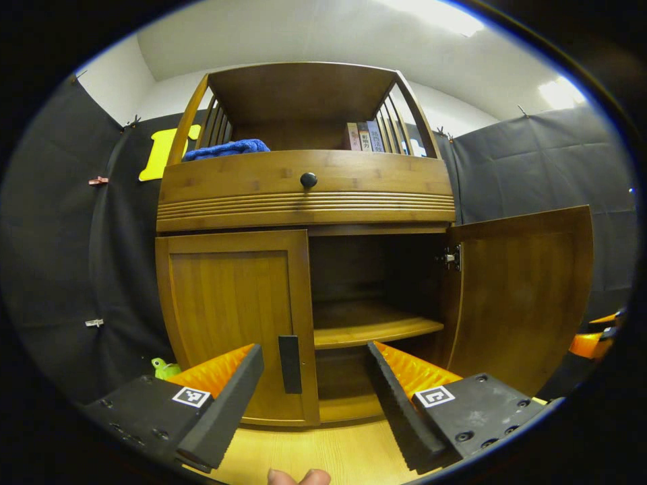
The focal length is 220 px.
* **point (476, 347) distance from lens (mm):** 261
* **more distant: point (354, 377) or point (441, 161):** point (354, 377)
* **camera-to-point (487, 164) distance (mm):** 878
